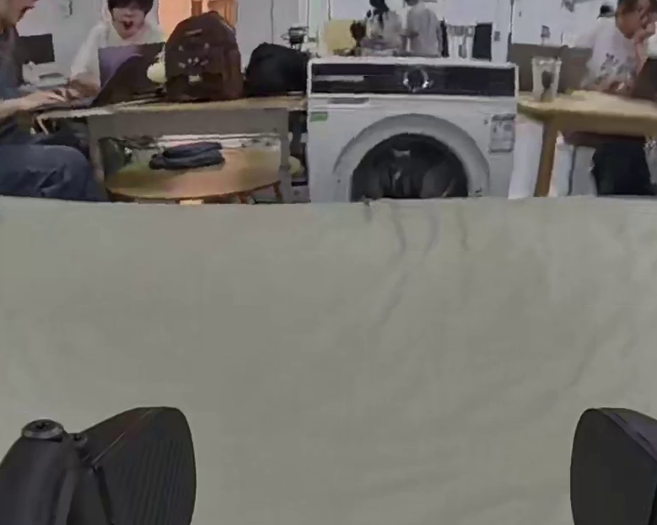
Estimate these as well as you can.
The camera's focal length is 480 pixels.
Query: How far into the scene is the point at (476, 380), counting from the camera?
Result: about 43.2 cm
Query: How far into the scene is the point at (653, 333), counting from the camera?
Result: about 46.6 cm
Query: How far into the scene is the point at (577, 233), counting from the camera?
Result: about 75.5 cm
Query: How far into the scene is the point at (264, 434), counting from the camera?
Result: about 38.2 cm
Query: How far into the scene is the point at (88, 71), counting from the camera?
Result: about 187.2 cm
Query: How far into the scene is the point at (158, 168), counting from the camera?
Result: about 190.3 cm
